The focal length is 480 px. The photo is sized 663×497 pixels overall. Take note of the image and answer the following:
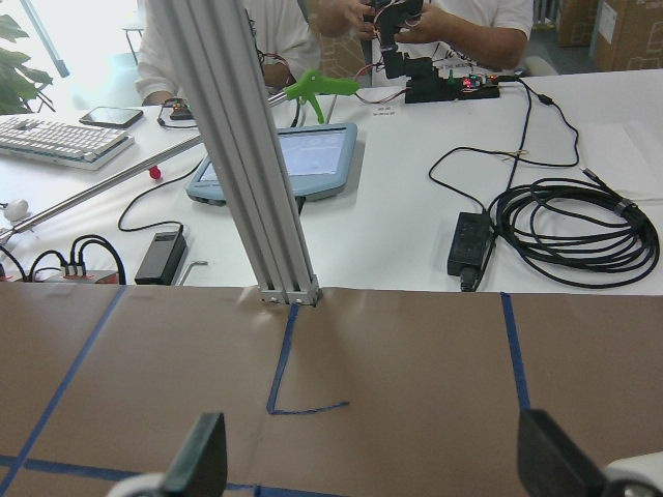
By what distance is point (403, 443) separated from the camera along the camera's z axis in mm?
433

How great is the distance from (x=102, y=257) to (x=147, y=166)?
23.4 cm

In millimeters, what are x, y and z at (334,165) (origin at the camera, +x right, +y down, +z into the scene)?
(1, -147, 851)

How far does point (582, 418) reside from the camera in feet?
1.395

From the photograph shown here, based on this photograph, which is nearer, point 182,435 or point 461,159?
point 182,435

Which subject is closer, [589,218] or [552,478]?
[552,478]

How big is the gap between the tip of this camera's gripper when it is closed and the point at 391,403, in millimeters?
320

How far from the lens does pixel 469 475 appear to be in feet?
1.331

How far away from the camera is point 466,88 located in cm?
101.6

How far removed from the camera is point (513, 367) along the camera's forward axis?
0.472m

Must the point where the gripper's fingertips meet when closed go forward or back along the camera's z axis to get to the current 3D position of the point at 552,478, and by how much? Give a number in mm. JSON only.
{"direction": "back", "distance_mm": 38}

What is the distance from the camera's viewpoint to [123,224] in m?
0.869

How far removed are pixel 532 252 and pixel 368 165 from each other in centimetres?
35.1

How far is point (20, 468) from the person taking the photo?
18.53 inches

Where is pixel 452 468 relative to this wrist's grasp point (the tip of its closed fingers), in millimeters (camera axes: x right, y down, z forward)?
(90, 131, 252)

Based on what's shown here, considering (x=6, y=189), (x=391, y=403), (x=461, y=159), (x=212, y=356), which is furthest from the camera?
(x=6, y=189)

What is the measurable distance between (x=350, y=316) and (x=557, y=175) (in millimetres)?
470

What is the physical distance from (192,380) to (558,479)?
1.496 feet

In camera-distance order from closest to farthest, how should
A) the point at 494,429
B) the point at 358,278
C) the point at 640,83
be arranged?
the point at 494,429 < the point at 358,278 < the point at 640,83

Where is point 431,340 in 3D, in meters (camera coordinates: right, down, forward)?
(0.103, 0.097, 0.508)

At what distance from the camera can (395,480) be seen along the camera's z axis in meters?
0.412

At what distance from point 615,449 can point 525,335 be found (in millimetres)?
128

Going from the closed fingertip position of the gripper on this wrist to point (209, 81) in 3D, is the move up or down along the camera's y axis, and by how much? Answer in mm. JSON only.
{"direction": "up", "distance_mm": 189}

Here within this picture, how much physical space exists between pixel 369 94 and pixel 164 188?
0.499 m

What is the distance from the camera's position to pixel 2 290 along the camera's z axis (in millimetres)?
671

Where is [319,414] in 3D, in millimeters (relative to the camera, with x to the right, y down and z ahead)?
(-14, 161, 465)
